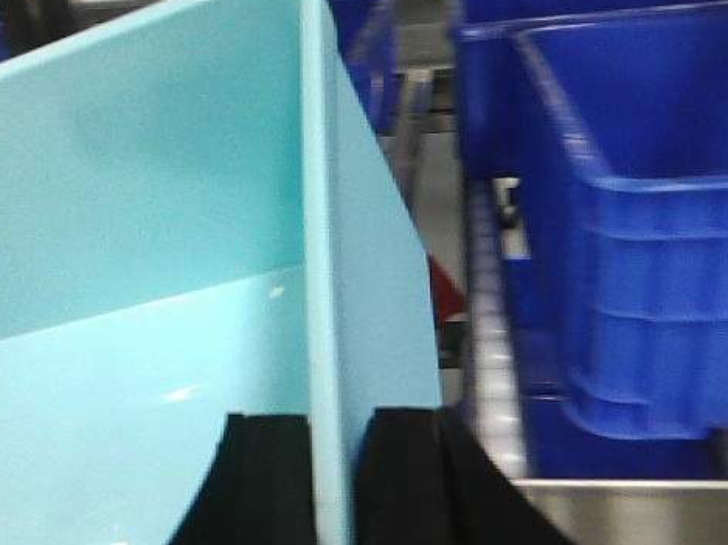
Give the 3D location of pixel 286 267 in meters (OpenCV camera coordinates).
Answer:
(-0.023, -0.001, 0.226)

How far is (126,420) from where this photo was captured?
216 millimetres

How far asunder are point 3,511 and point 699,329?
0.37m

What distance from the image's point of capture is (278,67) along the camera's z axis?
6.59 inches

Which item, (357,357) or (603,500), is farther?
(603,500)

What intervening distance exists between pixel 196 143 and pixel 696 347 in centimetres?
36.0

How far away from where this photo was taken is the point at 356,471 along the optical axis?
0.10 meters

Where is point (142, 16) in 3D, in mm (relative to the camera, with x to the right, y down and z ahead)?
(-51, -59, 173)

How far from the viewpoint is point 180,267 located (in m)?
0.23

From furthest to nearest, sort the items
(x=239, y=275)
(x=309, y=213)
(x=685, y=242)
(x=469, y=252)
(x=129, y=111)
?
(x=469, y=252) → (x=685, y=242) → (x=239, y=275) → (x=129, y=111) → (x=309, y=213)

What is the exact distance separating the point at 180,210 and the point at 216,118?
0.04 metres

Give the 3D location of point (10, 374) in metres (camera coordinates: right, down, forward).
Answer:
(-0.113, 0.033, 0.243)

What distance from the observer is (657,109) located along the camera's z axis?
787 millimetres

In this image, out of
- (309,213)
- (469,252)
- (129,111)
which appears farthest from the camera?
(469,252)

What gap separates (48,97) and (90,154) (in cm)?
1.8

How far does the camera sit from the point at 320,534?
9.1cm

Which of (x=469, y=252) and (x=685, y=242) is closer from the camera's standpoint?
(x=685, y=242)

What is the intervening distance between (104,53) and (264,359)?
90 mm

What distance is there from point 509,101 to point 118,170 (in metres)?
0.64

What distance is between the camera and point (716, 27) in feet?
2.43

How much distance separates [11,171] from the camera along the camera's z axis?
0.638 feet

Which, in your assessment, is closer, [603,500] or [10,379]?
[10,379]

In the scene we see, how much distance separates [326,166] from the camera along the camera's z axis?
122mm
